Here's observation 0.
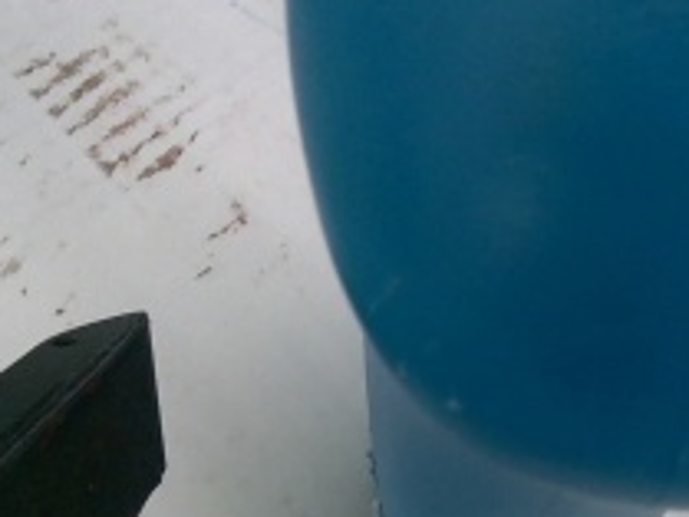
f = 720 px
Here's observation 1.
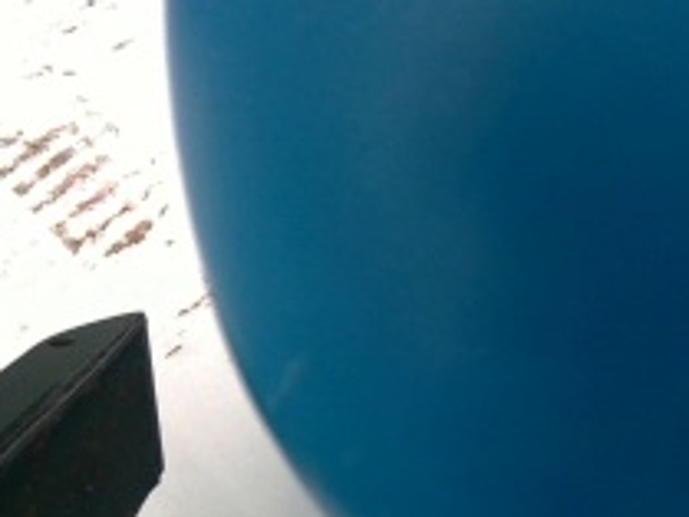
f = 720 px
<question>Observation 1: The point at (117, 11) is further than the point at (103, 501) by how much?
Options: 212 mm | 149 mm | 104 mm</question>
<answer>212 mm</answer>
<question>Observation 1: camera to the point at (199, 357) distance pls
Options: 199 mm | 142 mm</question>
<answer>199 mm</answer>
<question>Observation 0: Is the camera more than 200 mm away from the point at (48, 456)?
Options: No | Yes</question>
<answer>No</answer>
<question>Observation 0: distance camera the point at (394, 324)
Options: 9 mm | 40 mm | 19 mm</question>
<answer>40 mm</answer>
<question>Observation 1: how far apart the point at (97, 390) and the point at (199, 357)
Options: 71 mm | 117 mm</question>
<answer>117 mm</answer>
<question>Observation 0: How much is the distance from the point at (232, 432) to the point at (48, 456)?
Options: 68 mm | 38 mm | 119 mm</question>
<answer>119 mm</answer>
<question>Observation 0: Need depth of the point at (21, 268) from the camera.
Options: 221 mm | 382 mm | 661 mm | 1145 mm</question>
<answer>221 mm</answer>
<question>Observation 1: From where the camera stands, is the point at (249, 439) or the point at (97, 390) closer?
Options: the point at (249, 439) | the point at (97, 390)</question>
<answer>the point at (97, 390)</answer>
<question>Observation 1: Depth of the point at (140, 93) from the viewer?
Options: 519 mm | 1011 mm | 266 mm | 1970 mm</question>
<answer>266 mm</answer>
